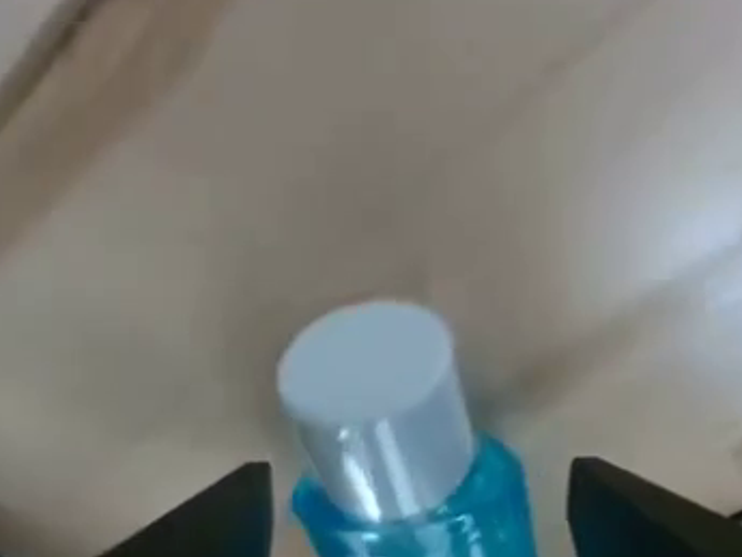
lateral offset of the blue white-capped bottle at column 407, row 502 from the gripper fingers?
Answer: 0.005 meters left
